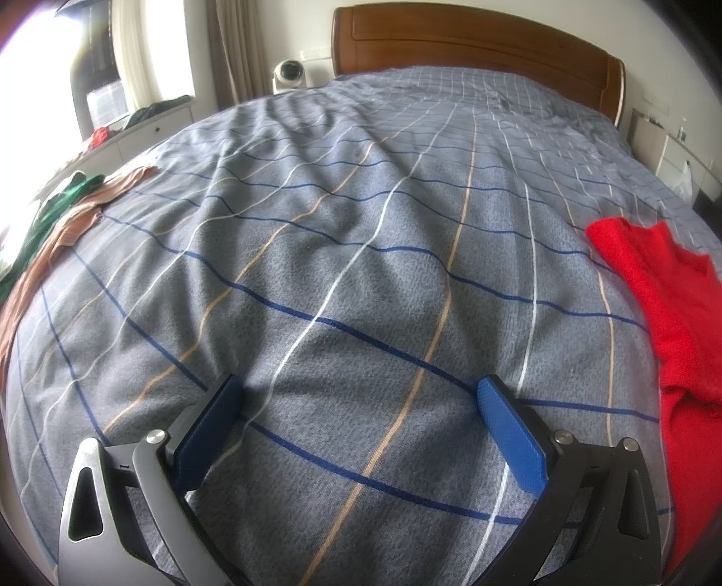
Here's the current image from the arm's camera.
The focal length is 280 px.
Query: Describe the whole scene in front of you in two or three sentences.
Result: I'm looking across a bed with a grey cover patterned with blue, white and tan lines, towards a brown wooden headboard. A red garment or cloth lies on the right side of the bed, and green and brownish-pink fabrics lie on the left. Behind them are a bright window with curtains, pale cabinets and a small white device with a dark round front.
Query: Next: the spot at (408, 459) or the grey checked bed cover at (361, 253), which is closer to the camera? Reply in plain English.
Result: The spot at (408, 459) is closer.
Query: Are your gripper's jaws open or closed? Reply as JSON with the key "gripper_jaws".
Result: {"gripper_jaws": "open"}
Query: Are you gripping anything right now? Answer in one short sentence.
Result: No, there is nothing between my gripper's jaws.
